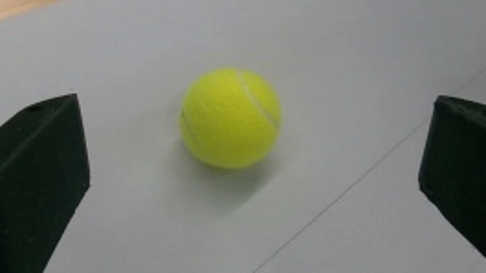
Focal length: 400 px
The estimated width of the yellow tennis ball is 62 mm.
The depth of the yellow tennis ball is 236 mm.
